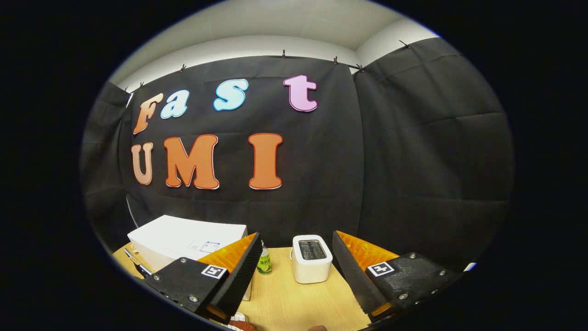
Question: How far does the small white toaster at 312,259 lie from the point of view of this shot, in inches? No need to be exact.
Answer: 14 in

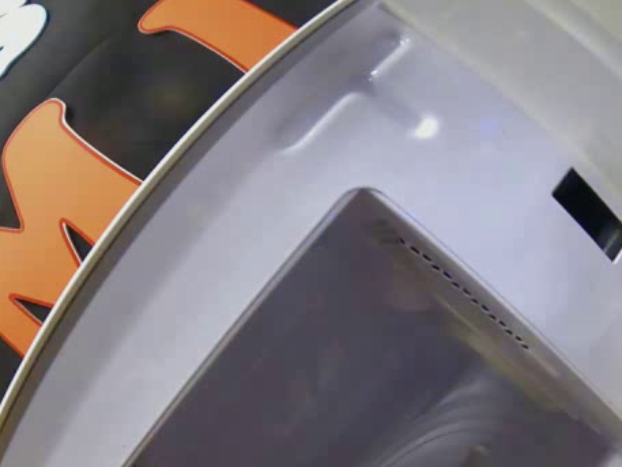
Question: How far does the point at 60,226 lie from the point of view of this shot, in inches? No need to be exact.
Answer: 19 in

